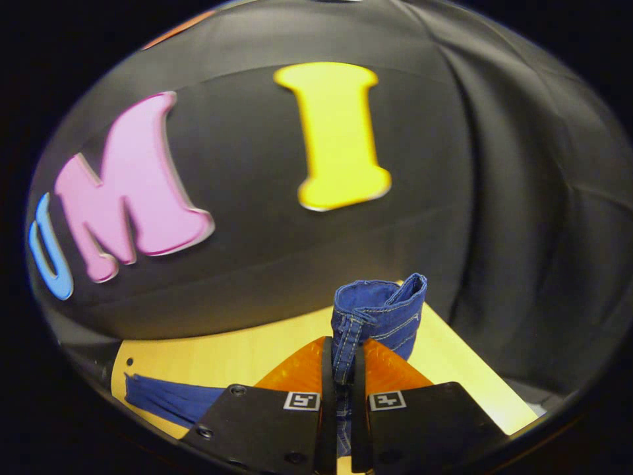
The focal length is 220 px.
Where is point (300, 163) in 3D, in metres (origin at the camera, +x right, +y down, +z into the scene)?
(-0.028, -0.134, 0.318)

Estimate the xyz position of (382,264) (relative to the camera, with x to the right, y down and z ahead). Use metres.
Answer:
(0.158, 0.075, 0.488)

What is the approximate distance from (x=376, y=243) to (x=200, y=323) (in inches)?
20.47

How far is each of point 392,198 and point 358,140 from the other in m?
0.15

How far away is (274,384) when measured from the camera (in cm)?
7.2

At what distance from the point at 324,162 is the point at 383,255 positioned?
0.28 m

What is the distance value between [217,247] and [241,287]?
123 millimetres

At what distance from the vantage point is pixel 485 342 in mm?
449

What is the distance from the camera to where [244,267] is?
40.1cm

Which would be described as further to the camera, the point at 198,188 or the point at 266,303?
the point at 266,303

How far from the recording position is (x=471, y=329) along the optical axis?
505 mm

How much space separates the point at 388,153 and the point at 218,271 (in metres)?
0.42

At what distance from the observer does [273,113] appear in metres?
0.26

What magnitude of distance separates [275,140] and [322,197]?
136mm

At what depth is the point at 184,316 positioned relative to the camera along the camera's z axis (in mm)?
444

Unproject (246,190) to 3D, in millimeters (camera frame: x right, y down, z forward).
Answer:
(-113, -84, 319)

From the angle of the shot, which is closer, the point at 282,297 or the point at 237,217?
the point at 237,217

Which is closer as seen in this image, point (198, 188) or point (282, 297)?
point (198, 188)

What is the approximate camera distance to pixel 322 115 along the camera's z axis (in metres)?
0.28

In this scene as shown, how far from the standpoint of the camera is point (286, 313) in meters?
0.51

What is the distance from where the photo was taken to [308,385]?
7.1cm
